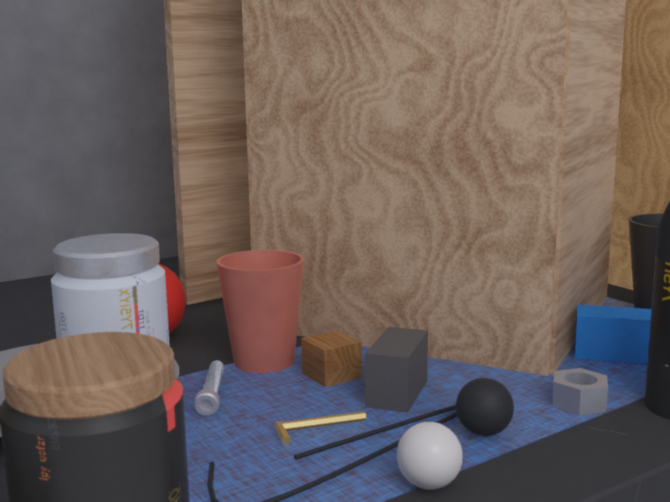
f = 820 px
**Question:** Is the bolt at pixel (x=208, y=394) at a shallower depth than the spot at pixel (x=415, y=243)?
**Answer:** Yep

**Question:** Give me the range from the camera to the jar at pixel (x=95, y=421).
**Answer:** 348 mm

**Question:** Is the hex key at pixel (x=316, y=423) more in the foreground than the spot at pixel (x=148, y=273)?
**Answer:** Nope

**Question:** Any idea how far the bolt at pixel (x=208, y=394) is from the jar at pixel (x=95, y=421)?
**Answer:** 256 mm

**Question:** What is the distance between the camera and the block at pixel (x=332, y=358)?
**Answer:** 656 mm

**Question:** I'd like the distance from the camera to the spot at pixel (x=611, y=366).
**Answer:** 692 mm

